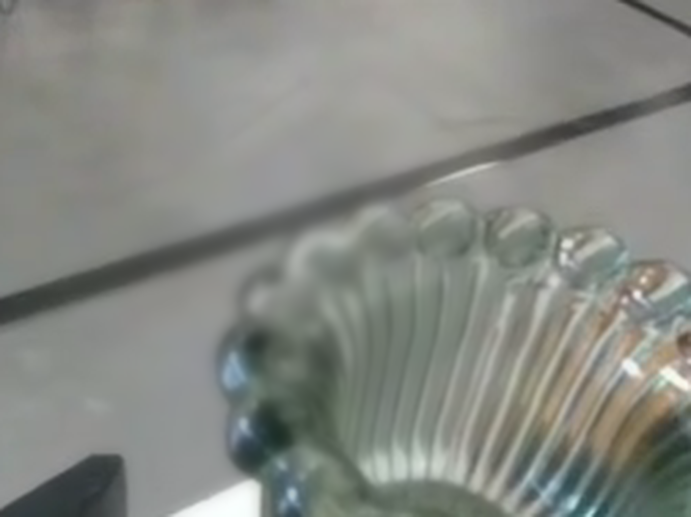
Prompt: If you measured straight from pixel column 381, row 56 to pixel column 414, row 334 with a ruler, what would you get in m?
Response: 2.54

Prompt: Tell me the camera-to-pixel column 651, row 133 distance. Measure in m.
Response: 2.44

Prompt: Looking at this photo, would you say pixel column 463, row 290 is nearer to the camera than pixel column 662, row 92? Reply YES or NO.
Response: YES.

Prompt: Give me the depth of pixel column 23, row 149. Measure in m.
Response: 1.95

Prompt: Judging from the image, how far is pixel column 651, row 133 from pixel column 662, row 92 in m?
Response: 0.27

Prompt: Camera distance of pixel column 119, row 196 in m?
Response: 1.87

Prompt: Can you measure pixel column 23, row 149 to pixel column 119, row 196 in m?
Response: 0.28

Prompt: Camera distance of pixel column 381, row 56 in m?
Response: 2.56

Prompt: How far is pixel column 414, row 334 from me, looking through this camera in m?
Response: 0.09

